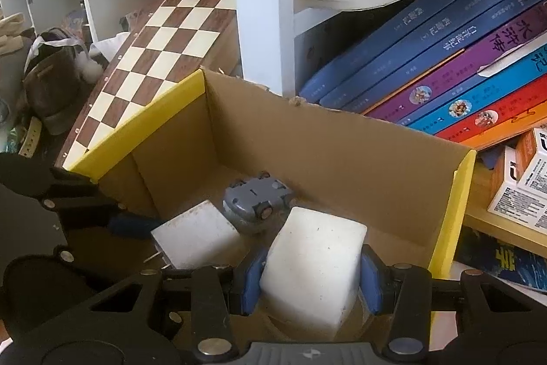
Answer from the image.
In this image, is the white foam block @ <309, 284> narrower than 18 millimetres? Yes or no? no
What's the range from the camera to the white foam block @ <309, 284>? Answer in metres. 0.121 metres
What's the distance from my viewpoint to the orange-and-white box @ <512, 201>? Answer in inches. 9.3 inches
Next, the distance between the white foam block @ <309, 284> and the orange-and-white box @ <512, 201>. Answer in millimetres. 207 millimetres
